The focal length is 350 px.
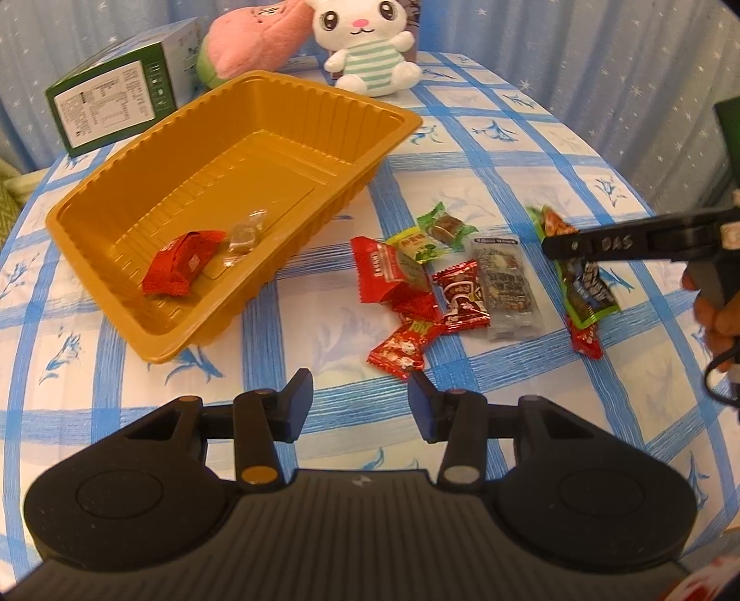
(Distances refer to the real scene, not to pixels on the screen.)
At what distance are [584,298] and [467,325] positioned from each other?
0.298ft

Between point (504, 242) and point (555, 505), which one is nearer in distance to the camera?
point (555, 505)

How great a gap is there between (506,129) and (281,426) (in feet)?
1.465

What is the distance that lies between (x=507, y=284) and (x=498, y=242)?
40 millimetres

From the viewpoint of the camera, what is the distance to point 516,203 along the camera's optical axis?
30.6 cm

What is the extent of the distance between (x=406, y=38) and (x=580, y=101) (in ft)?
1.905

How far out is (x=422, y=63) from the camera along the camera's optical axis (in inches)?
21.07

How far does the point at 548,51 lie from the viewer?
0.551 meters

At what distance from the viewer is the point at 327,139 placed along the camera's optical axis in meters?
0.317

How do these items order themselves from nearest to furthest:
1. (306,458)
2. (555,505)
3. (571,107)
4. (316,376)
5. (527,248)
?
(555,505), (306,458), (316,376), (527,248), (571,107)

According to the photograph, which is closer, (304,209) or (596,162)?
(304,209)

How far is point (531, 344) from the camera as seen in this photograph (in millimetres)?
222

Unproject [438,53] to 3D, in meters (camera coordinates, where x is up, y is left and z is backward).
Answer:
(0.509, -0.163, -0.594)

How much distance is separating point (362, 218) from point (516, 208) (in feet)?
0.493

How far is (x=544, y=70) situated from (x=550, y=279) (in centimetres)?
66.2

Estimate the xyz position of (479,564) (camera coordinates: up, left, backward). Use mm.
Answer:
(-41, -18, -38)

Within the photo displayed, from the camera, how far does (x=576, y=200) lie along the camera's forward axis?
0.317 meters

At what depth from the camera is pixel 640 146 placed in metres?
0.730

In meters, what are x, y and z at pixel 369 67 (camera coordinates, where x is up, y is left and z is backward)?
(0.288, -0.011, -0.375)

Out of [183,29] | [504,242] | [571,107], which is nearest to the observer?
[504,242]

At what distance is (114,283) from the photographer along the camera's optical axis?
0.653 ft

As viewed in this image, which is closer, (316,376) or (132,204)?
(316,376)

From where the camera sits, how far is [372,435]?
187mm
